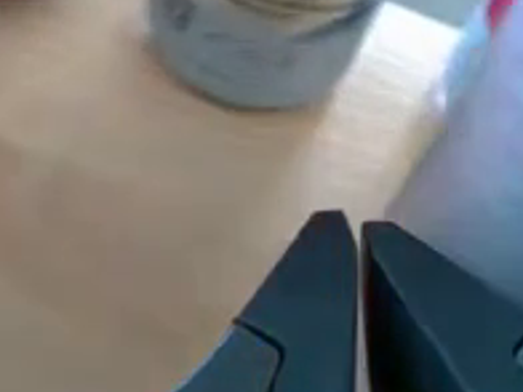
Point [159, 219] sits 0.200 m from the camera.
From the viewpoint of this photo, point [153, 199] is 0.203 m away.
The camera sees point [33, 161] at a depth of 0.200 m.
Measured in 3D, the distance from point [454, 271] to point [367, 192] is 0.131 m.
Measured point to point, point [153, 199] and point [172, 363] are 0.039 m apart.
Seen from the camera, point [367, 192] lies at a depth of 0.218 m.
